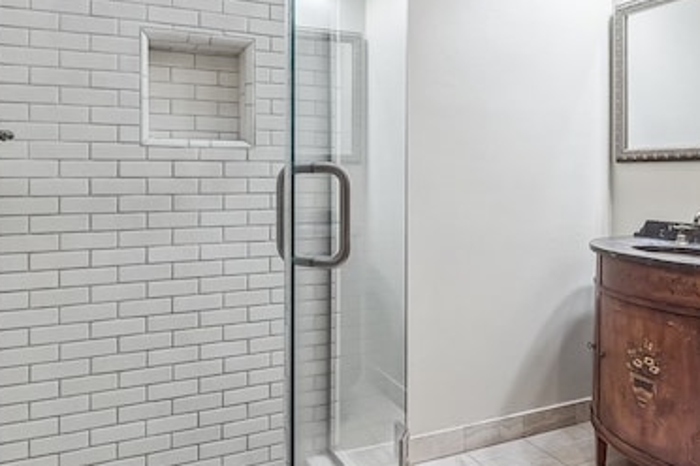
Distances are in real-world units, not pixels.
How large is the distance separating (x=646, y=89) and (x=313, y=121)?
5.86ft

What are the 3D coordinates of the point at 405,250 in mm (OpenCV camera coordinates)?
(206, 56, 1992)

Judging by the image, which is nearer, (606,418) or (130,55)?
(130,55)

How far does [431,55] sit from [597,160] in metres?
1.04

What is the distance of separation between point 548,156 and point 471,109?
18.7 inches

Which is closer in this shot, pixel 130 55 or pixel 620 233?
pixel 130 55

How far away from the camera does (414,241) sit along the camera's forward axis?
2209mm

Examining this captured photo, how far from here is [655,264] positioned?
1.82m

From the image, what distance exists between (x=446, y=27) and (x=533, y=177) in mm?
797

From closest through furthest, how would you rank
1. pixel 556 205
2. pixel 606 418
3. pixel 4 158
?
pixel 4 158, pixel 606 418, pixel 556 205

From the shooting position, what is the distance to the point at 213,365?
202 centimetres

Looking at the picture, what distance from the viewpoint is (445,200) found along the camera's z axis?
2.24m

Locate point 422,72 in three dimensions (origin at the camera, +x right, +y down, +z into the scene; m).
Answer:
(0.30, -0.68, 2.13)

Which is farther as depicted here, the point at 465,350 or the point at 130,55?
the point at 465,350

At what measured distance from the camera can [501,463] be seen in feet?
7.53

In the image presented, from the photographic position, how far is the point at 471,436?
7.85 ft

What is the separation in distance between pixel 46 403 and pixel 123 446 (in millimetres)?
304

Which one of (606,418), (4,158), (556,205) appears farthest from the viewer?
(556,205)

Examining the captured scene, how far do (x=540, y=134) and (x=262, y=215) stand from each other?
1340 millimetres

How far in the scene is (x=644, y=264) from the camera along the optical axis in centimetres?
187

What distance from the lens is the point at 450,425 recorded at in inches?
92.8

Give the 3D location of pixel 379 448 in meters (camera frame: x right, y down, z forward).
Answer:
(0.09, 0.70, 1.83)

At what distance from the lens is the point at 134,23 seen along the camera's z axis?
1.75 meters
